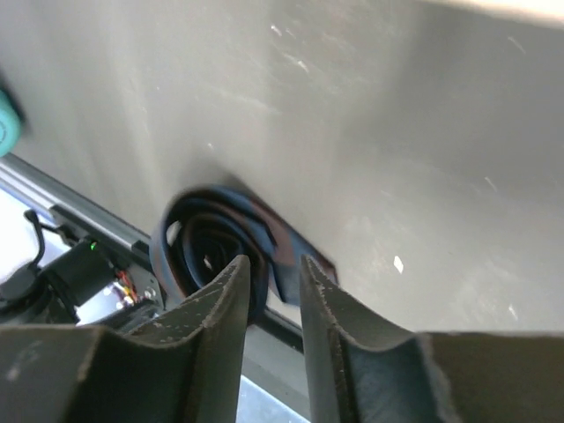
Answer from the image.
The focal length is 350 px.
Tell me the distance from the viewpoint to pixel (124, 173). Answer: 317mm
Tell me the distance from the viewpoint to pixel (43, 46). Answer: 275mm
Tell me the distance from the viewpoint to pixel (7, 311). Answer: 331mm
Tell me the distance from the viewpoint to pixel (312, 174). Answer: 201mm
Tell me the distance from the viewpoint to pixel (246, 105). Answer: 199mm
